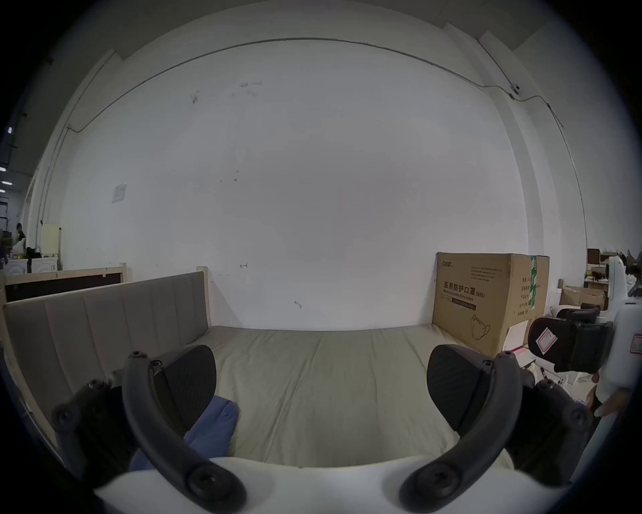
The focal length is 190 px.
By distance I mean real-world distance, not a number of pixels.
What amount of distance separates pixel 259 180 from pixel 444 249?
4.322 feet

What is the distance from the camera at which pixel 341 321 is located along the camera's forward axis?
1.122m

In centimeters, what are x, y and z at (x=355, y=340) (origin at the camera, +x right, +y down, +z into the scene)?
(18.8, 44.8, 96.1)

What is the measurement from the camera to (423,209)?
1133 mm

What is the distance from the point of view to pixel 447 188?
1.135 m

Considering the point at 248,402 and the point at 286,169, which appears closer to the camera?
the point at 248,402

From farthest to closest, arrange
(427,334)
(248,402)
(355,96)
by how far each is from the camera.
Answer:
(355,96) → (427,334) → (248,402)

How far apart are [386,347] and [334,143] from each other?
1.243 metres

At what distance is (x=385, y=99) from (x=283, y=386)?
1879mm

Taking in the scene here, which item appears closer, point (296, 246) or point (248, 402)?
point (248, 402)

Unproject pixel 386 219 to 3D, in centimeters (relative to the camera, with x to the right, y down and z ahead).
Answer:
(40.2, -24.2, 112.5)

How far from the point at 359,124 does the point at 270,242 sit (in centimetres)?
100.6

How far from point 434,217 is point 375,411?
1.188 m

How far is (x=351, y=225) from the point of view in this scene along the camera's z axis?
3.661 feet

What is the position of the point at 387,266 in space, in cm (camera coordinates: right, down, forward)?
(41.0, 5.3, 113.5)

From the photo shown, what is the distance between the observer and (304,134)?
1.083 metres

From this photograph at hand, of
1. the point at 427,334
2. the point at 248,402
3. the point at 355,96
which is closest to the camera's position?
the point at 248,402

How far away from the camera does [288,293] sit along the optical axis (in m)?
1.106

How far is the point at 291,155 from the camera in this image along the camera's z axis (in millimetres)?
1084

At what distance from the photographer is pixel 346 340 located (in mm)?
959

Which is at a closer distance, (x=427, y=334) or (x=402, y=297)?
(x=427, y=334)

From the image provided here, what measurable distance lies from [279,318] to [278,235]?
50.5 centimetres

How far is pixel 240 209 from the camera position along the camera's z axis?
1079 millimetres
